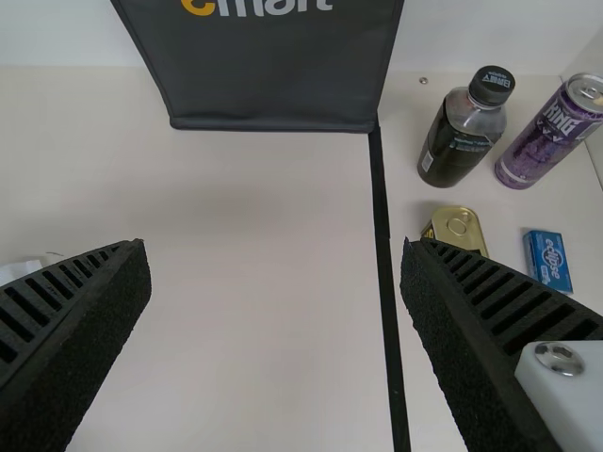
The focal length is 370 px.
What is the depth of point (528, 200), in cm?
50.0
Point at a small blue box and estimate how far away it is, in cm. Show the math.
Pixel: (545, 251)
Endpoints: (529, 266), (566, 259)
Span in pixels = sqrt((566 - 529)^2 + (266 - 259)^2) = 38 px
Actual span ≈ 4.3 cm
Depth = focal length * actual span / span in pixels = 370 * 4.3 / 38 = 41.9 cm
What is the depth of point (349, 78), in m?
0.454
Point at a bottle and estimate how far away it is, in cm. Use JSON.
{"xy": [469, 122], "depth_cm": 39.5}
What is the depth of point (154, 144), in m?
0.528
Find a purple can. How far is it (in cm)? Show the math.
Pixel: (570, 117)
Endpoints: (537, 115), (571, 150)
Span in pixels = sqrt((571 - 537)^2 + (150 - 115)^2) = 49 px
Actual span ≈ 5.5 cm
Depth = focal length * actual span / span in pixels = 370 * 5.5 / 49 = 41.5 cm
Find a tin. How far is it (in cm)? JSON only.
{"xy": [453, 225], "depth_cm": 43.1}
